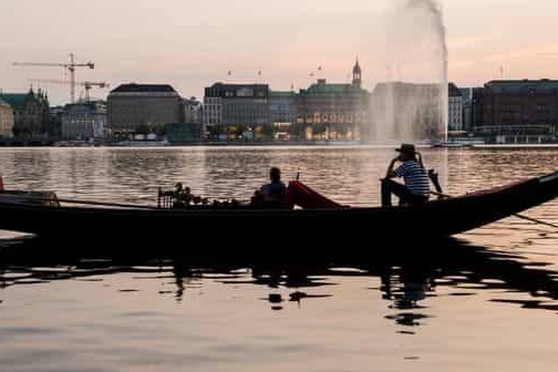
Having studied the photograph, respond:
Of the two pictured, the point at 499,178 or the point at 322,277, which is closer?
the point at 322,277

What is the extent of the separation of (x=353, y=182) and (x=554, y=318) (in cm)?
5047

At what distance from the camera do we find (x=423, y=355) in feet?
45.0

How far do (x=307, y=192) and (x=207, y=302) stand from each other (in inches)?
383

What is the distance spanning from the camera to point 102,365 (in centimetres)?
1300

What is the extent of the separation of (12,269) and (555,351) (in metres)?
13.5

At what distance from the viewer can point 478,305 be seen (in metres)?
18.2

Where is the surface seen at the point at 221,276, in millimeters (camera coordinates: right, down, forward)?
(-1255, 1986, 22011)

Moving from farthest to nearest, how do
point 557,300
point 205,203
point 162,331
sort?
point 205,203, point 557,300, point 162,331

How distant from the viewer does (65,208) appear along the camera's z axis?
2655 cm

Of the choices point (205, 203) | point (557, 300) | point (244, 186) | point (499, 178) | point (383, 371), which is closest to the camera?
point (383, 371)

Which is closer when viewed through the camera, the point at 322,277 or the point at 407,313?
the point at 407,313

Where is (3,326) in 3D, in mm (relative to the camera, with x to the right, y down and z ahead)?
(-4394, 2237, 15813)

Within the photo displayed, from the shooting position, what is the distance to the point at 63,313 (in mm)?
17065

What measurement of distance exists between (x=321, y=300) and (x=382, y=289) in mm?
1927

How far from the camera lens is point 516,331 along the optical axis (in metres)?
15.6

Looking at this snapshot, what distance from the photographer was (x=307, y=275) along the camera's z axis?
22.1 metres

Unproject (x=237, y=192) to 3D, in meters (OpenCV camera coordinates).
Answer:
(-2.26, 0.33, 54.58)

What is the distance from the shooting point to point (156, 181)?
7145 cm

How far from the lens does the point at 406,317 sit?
16.9m

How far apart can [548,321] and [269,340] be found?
490 centimetres

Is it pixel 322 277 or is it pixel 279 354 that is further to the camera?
pixel 322 277

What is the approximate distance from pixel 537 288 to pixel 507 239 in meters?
9.90
